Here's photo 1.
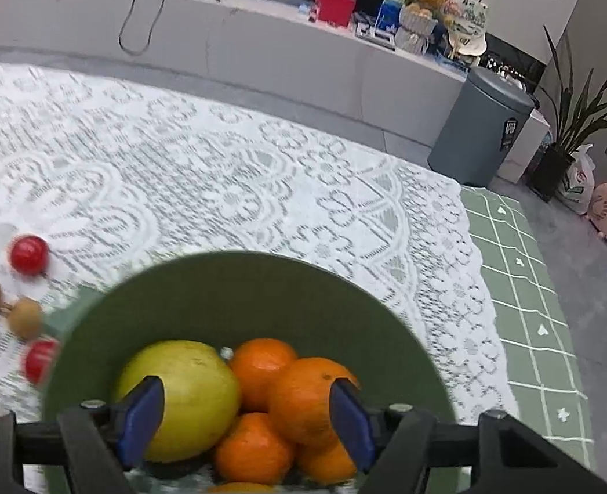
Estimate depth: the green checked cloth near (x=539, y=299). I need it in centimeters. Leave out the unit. 44.2
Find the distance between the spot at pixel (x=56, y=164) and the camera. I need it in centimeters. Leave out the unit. 36.9
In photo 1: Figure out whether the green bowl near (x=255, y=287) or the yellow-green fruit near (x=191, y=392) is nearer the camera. yellow-green fruit
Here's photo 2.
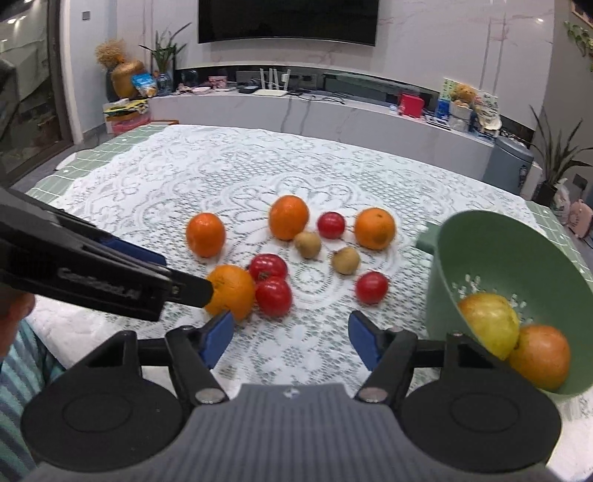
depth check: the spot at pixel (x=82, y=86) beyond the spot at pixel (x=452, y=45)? Yes.
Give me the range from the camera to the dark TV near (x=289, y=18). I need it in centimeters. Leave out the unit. 126.8
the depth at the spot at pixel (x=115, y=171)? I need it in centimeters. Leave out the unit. 43.5
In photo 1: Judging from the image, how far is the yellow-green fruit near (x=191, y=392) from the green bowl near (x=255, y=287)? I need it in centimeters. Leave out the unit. 7.4
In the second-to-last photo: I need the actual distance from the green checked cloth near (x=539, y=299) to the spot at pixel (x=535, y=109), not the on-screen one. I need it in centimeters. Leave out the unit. 153.0
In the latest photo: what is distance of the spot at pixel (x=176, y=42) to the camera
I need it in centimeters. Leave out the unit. 158.4
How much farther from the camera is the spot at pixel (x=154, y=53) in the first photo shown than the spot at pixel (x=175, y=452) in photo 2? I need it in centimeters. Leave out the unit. 142.3
